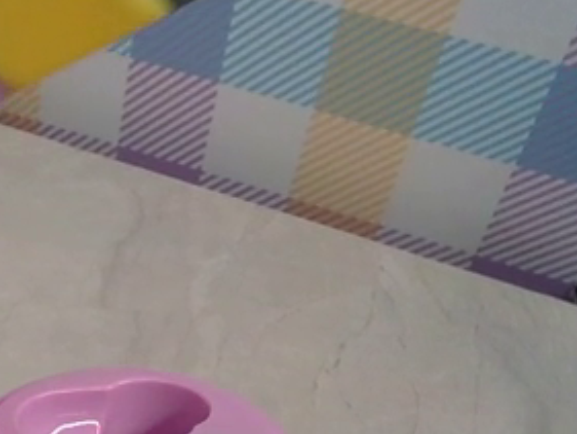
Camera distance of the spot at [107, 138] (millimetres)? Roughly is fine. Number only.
802
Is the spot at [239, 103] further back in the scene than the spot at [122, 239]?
Yes
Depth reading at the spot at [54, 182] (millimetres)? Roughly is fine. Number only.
684
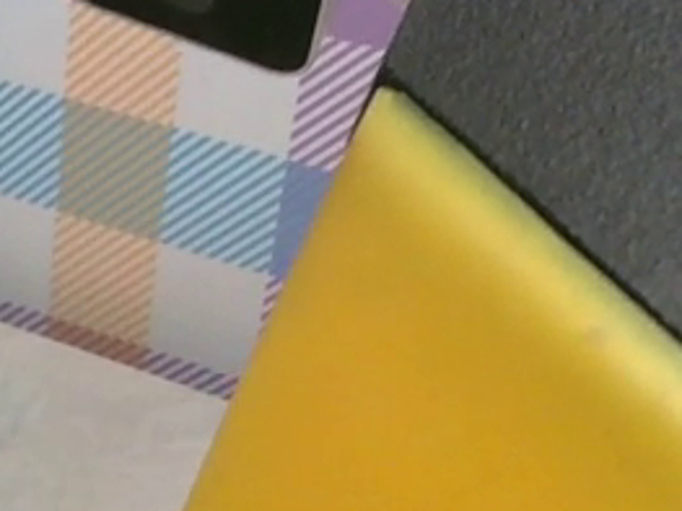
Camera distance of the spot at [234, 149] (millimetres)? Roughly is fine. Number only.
725
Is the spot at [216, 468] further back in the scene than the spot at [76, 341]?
No
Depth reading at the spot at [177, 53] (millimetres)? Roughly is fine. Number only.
718
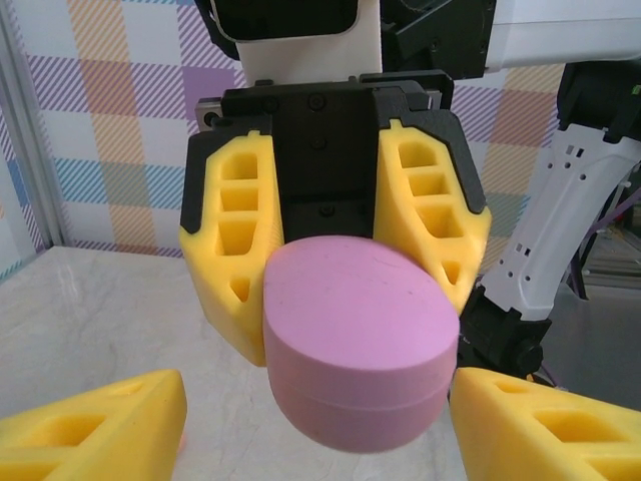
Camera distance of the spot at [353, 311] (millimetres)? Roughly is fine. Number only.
75
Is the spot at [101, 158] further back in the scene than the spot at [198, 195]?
Yes
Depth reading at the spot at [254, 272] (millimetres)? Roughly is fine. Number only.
95
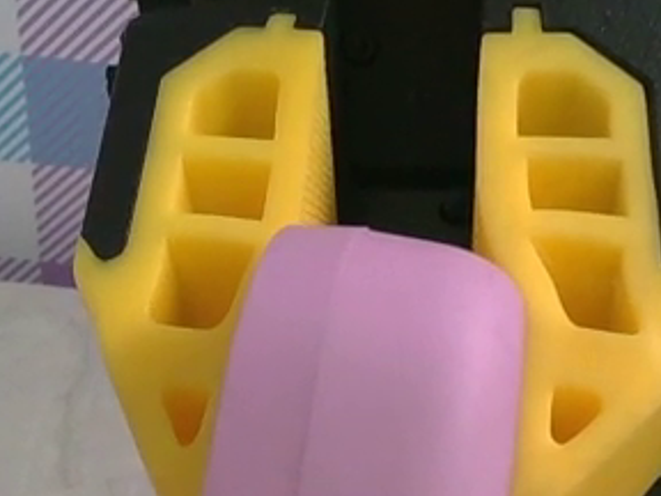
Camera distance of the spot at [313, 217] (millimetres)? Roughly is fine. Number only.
112
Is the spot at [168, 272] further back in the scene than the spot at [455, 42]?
No
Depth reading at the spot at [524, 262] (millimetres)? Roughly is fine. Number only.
96
